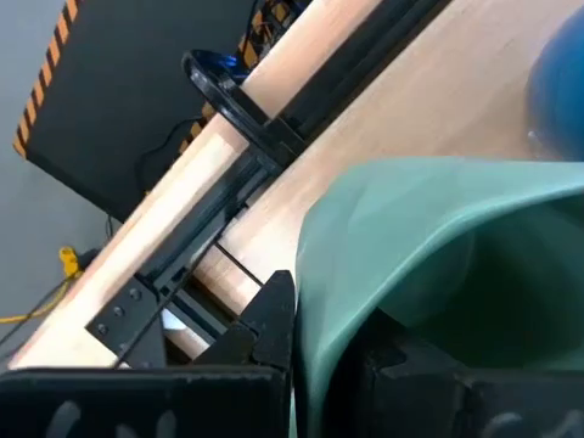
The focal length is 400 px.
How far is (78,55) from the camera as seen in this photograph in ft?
3.383

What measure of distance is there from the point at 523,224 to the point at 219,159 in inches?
6.33

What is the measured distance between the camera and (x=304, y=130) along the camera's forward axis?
0.202 m

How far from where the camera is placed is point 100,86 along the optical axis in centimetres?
104.5

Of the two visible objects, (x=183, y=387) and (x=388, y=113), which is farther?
(x=388, y=113)

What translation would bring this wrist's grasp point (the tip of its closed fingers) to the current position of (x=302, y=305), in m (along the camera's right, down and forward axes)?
(-0.002, -0.001, -0.023)

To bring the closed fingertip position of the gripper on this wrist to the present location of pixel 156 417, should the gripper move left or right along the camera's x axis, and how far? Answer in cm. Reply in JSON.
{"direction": "left", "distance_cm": 1.7}

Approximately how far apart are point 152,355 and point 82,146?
1030 mm

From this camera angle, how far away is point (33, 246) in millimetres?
1259

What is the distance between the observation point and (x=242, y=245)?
20.5 centimetres

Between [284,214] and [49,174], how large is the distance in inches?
47.75

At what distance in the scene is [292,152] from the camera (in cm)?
20.0

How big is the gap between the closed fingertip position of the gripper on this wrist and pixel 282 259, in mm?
96

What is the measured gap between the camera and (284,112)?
0.667 ft

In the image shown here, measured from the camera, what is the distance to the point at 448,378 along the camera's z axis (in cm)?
4.2

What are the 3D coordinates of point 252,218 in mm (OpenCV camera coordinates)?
(-20, 0, 199)

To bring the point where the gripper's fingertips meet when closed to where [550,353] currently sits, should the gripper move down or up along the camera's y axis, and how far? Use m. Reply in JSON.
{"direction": "down", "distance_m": 0.021}

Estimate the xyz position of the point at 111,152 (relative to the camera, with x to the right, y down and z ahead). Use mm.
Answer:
(-514, -189, 1095)

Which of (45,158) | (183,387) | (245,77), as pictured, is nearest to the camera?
(183,387)

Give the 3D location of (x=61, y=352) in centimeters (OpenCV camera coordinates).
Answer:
(-18.0, 10.4, 29.6)

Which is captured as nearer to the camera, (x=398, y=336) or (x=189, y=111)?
(x=398, y=336)

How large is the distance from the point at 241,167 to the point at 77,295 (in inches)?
6.61

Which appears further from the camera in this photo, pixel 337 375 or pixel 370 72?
pixel 370 72

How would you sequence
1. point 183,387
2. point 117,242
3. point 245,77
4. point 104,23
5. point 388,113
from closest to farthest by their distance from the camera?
point 183,387
point 388,113
point 245,77
point 117,242
point 104,23

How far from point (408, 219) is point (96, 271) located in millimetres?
250

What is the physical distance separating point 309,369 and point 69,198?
1.322 meters

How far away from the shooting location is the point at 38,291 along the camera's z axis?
131.5 cm
